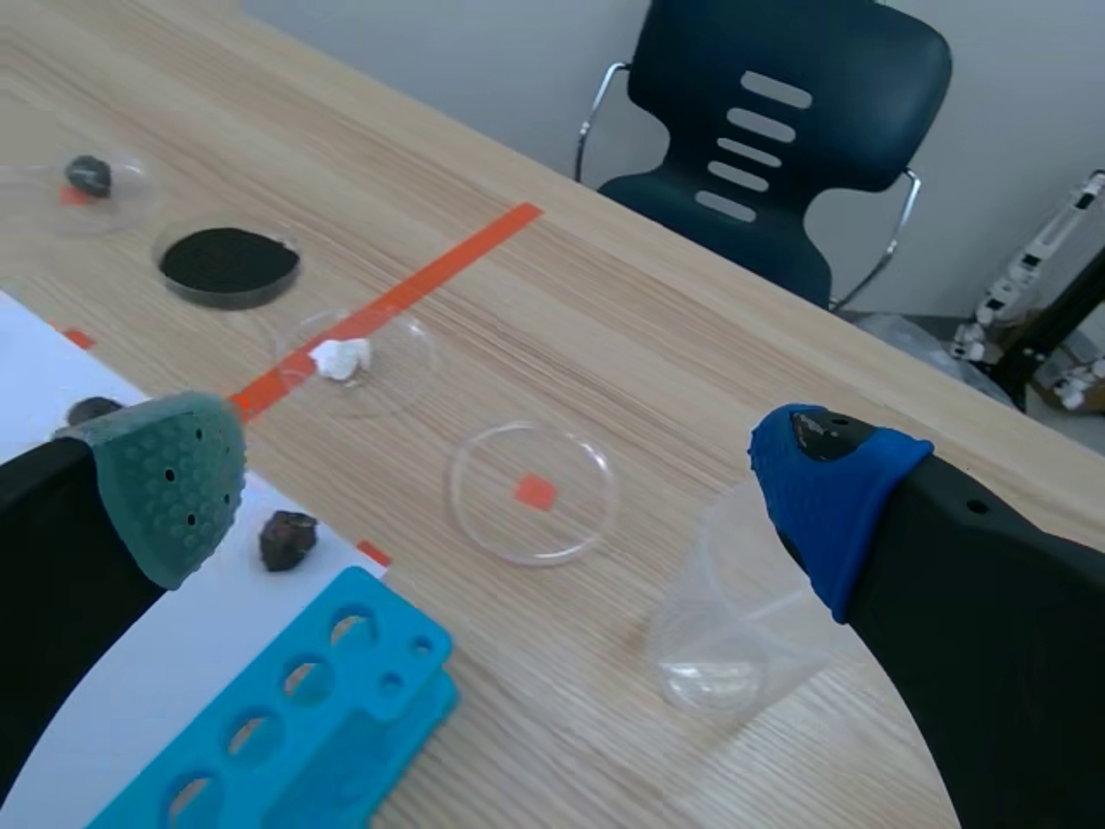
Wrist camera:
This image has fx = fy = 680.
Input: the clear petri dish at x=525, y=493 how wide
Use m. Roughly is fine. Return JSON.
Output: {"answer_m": 0.09}
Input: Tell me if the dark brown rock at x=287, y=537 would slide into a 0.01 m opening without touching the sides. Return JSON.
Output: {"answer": false}
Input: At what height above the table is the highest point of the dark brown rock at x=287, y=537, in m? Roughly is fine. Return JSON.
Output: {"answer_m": 0.02}
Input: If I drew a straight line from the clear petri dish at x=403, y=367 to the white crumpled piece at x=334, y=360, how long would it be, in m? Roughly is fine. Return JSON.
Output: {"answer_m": 0.04}
